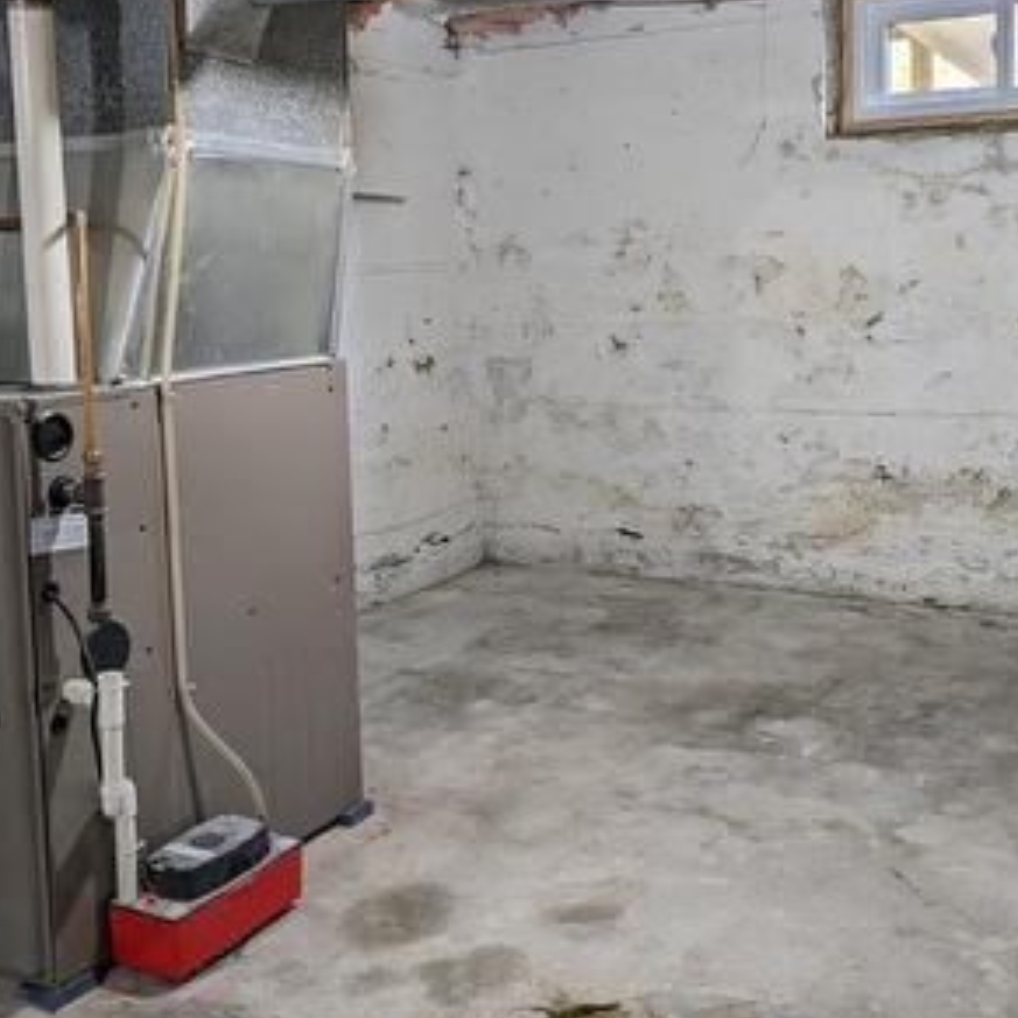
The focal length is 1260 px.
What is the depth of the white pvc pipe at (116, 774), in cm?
214.1
